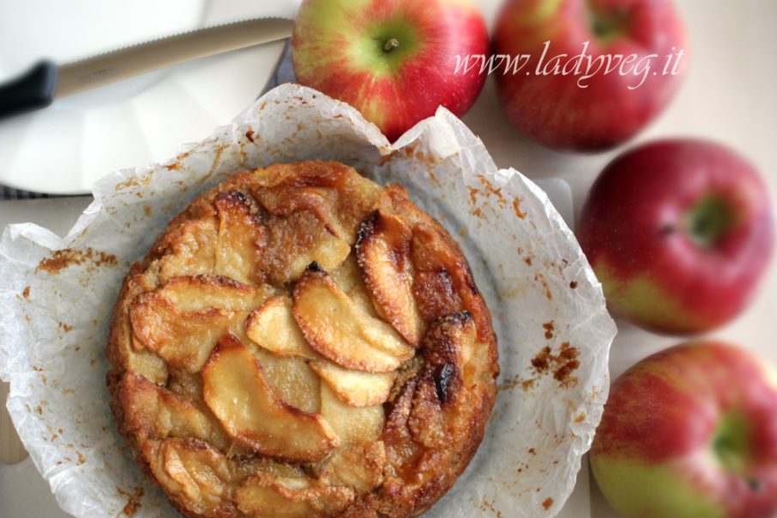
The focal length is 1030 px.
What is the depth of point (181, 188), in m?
0.450
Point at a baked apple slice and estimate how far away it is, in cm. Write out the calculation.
Location: (190, 317)
Edge pixels: (136, 336), (261, 291)
Span in the image = √((261 − 136)² + (336 − 291)²) = 133 px
Physical span ≈ 5.3 cm
Distance = focal length × physical span / span in the image = 1030 × 5.3 / 133 = 41.0 cm
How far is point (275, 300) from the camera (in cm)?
41.1
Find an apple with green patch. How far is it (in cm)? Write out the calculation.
Location: (678, 234)
Edge pixels: (669, 333), (687, 139)
Span in the image = √((687 − 669)² + (333 − 139)²) = 195 px
Physical span ≈ 8.3 cm
Distance = focal length × physical span / span in the image = 1030 × 8.3 / 195 = 43.8 cm
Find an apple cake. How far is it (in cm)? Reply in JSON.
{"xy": [303, 360], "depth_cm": 40.8}
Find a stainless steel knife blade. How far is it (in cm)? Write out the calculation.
Location: (167, 52)
Edge pixels: (58, 81), (292, 21)
Span in the image = √((292 − 58)² + (81 − 21)²) = 242 px
Physical span ≈ 10.8 cm
Distance = focal length × physical span / span in the image = 1030 × 10.8 / 242 = 46.0 cm
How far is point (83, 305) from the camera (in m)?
0.446
